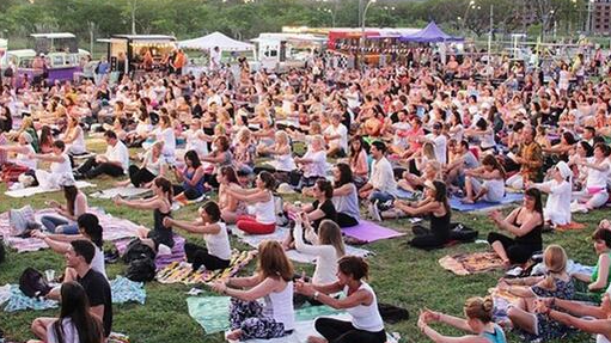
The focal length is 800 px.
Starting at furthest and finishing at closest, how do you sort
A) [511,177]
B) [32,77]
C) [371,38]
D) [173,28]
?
1. [173,28]
2. [371,38]
3. [32,77]
4. [511,177]

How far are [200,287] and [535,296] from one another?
363cm

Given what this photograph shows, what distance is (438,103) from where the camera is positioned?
21.3 m

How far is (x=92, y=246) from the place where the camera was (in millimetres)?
6693

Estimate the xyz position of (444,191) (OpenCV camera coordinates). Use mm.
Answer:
(1864, 272, 10792)

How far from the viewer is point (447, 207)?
36.0 feet

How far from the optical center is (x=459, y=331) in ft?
26.1

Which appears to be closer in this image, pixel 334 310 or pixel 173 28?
pixel 334 310

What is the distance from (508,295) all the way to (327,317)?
2.25 metres

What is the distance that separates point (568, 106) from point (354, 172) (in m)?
9.86

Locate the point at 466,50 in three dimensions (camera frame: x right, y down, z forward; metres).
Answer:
(13.74, -10.28, 68.09)

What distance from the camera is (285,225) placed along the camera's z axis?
11990 millimetres

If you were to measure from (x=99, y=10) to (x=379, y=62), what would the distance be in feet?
88.1

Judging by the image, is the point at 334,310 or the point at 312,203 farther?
the point at 312,203

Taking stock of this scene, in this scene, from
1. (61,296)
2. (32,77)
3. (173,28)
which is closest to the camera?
(61,296)

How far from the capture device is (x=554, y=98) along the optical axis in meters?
24.2

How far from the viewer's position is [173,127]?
17.3 meters

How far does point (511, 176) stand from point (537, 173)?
62 cm

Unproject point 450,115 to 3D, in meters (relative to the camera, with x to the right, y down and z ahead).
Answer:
(3.52, -1.37, 19.49)

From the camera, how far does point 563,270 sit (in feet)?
25.6

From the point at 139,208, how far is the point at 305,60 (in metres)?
34.6

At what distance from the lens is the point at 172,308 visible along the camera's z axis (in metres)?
8.37

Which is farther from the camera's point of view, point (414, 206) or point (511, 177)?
point (511, 177)
